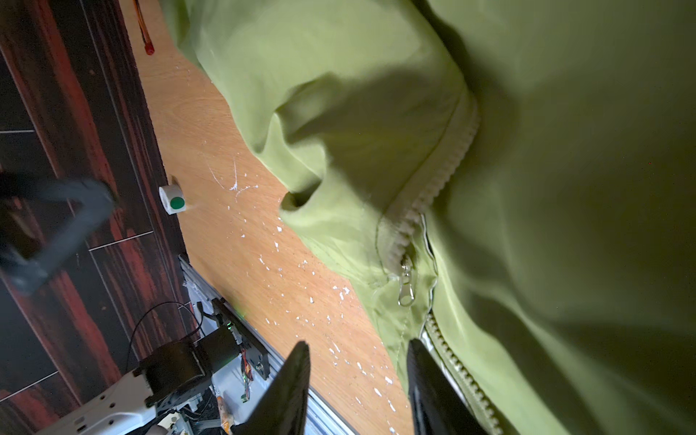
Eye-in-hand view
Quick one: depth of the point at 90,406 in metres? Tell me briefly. It's 0.315 m away.
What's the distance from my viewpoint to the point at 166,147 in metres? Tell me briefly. It's 0.476 m away.
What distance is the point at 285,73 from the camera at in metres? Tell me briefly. It's roughly 0.124 m from the lens.
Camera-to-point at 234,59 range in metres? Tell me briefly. Roughly 0.132 m.
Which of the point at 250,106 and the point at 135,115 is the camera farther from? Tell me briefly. The farther one is the point at 135,115.
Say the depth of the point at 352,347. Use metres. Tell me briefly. I'd say 0.260 m.
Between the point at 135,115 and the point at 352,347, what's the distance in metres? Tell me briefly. Straight line: 0.636 m.
